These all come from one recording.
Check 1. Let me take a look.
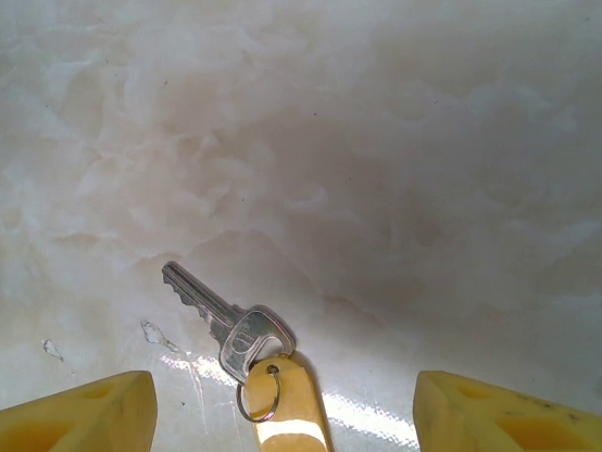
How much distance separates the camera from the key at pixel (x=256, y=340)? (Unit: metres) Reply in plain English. The key at pixel (x=256, y=340) appears at a camera distance of 0.136 meters.
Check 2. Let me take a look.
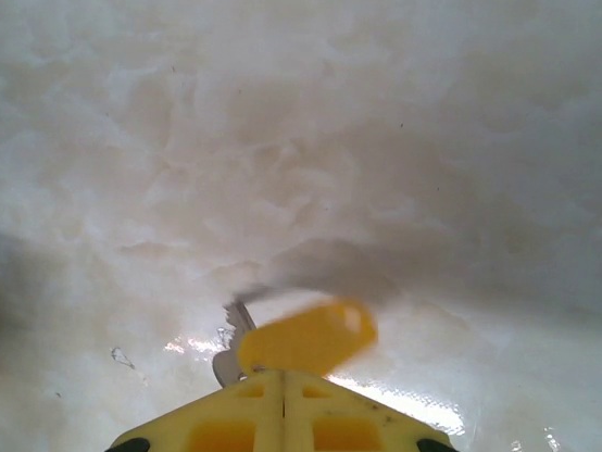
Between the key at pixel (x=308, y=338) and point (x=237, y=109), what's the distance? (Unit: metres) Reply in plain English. Taking depth into account, the key at pixel (x=308, y=338) and point (x=237, y=109) are 0.081 meters apart.
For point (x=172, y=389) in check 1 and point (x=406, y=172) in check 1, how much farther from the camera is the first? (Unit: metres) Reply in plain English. With point (x=406, y=172) in check 1 set to zero depth, point (x=172, y=389) in check 1 sits at 0.028 meters.
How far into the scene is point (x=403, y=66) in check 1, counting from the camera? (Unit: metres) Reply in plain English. The camera sees point (x=403, y=66) in check 1 at a depth of 0.119 meters.
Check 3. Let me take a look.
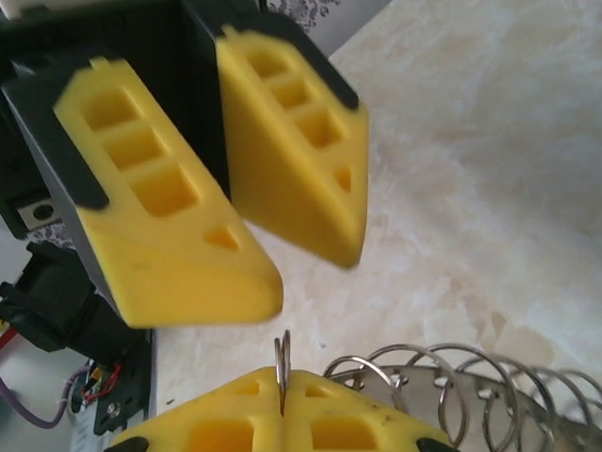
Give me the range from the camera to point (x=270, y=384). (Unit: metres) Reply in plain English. The estimated depth of point (x=270, y=384) from the camera is 0.082 meters.
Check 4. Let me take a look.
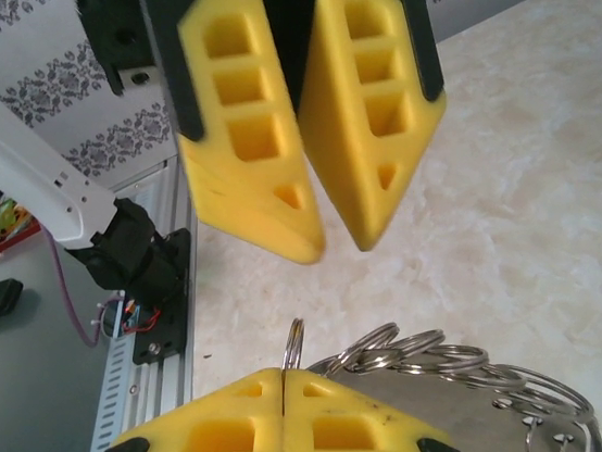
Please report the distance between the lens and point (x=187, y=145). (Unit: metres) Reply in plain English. The estimated depth of point (x=187, y=145) from the camera is 0.089 meters.
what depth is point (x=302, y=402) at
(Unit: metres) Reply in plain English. The estimated depth of point (x=302, y=402) from the camera is 0.075 meters.
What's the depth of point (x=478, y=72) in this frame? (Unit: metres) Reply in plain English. Measured from the camera, point (x=478, y=72) is 0.581 meters away.
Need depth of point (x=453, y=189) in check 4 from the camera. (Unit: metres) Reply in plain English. The depth of point (x=453, y=189) in check 4 is 0.474 meters.
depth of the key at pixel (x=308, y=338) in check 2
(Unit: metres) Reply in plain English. Measured from the camera, the key at pixel (x=308, y=338) in check 2 is 0.145 meters away.
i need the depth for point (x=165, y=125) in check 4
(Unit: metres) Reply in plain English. Point (x=165, y=125) in check 4 sits 0.741 meters from the camera.
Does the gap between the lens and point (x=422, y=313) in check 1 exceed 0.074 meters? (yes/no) Yes
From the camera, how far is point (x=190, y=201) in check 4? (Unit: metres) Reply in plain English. Judging by eye, point (x=190, y=201) in check 4 is 0.670 meters from the camera.
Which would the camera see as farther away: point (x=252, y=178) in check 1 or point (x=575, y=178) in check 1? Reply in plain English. Of point (x=252, y=178) in check 1 and point (x=575, y=178) in check 1, the one sitting further away is point (x=252, y=178) in check 1.
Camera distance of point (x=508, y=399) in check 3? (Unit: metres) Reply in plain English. Point (x=508, y=399) in check 3 appears at a camera distance of 0.215 meters.
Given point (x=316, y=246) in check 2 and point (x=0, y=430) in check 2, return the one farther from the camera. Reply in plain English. Comparing point (x=0, y=430) in check 2 and point (x=316, y=246) in check 2, the more distant object is point (x=0, y=430) in check 2.
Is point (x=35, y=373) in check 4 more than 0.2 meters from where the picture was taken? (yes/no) Yes
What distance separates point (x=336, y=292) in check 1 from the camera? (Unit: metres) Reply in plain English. From the lens, point (x=336, y=292) in check 1 is about 0.128 meters away.
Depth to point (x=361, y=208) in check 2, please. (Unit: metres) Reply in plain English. Seen from the camera, point (x=361, y=208) in check 2 lies at a depth of 0.137 meters.
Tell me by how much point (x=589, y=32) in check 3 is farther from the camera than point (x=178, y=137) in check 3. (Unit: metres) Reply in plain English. The distance from the camera to point (x=589, y=32) in check 3 minus the distance to point (x=178, y=137) in check 3 comes out to 0.247 meters.
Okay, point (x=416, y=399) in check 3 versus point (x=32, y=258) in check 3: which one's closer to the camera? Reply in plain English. Of point (x=416, y=399) in check 3 and point (x=32, y=258) in check 3, the shallower in depth is point (x=416, y=399) in check 3.
